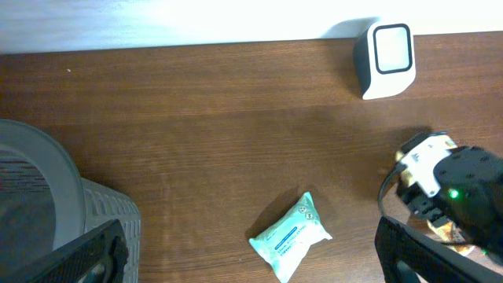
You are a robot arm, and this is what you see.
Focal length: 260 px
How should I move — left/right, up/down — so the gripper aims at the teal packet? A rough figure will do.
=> 5 centimetres right, then 26 centimetres down
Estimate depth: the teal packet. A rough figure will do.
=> 42 centimetres
